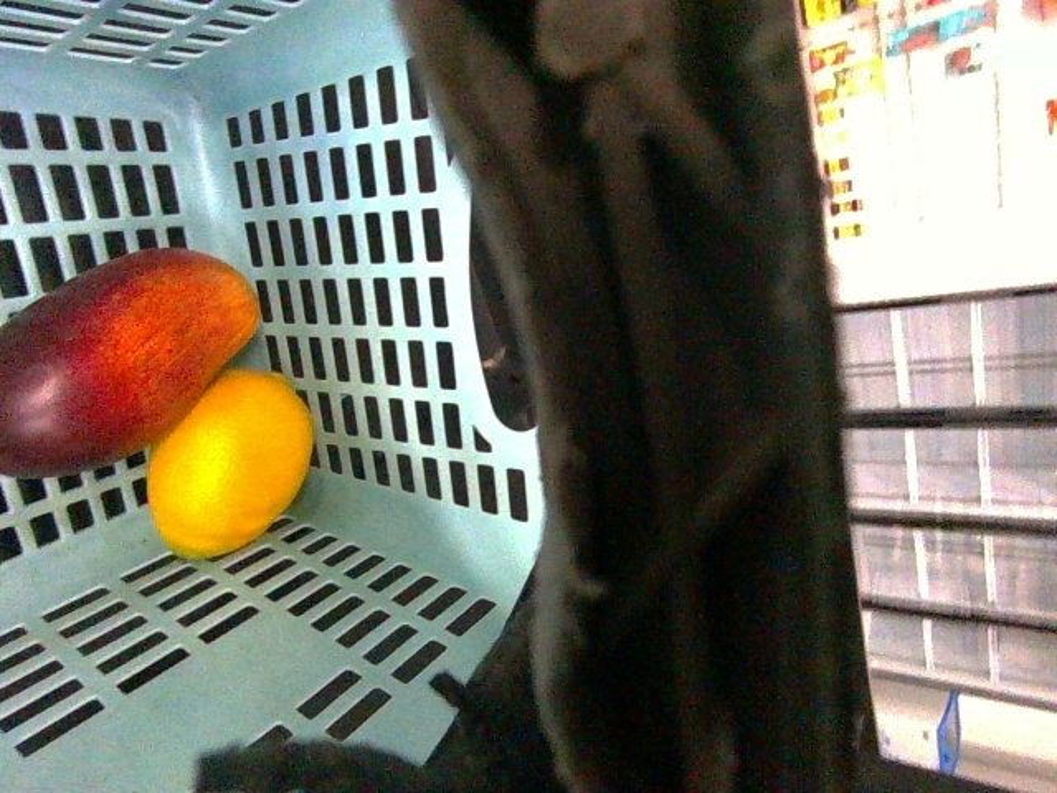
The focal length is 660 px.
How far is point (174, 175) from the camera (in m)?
0.28
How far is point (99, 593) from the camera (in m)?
0.27
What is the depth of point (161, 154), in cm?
27.9
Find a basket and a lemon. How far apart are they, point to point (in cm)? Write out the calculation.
Basket: pixel (255, 132), depth: about 28.2 cm
Lemon: pixel (228, 470), depth: about 28.1 cm
Offset in the image plane: about 14.5 cm
Depth offset = 28.2 - 28.1 = 0.1 cm
Distance = sqrt(offset in the image plane^2 + depth offset^2) = sqrt(14.5^2 + 0.1^2) = 14.5 cm
